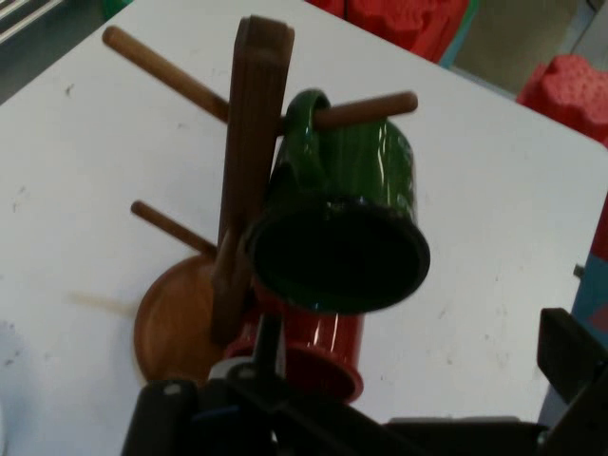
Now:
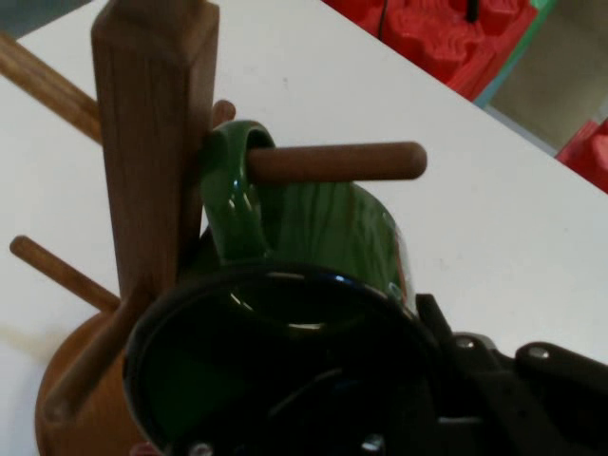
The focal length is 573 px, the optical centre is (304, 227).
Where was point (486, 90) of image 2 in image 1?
[448, 52]
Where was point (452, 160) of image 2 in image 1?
[425, 113]
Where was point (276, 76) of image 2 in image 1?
hidden
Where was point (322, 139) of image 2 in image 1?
hidden
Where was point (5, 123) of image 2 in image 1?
[52, 138]
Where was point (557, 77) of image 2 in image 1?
[511, 30]
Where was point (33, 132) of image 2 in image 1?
[77, 141]
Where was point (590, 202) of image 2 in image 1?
[544, 132]
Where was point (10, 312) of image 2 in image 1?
[94, 282]
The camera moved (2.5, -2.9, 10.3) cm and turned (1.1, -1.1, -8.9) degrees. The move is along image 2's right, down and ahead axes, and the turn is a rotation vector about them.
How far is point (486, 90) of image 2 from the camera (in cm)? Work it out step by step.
Match in image 1: (448, 52)
Lens distortion: small
Corrected for the turn = (448, 52) rotated by (-1.1, 1.1, 8.9) degrees = (483, 88)
Shift in x = 483 - 486 = -3 px, too small to triangulate
Depth by eye ≈ 105.9 cm
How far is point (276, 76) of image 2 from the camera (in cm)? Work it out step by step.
Match in image 1: hidden, so can't triangulate
Depth by eye ≈ 58.7 cm
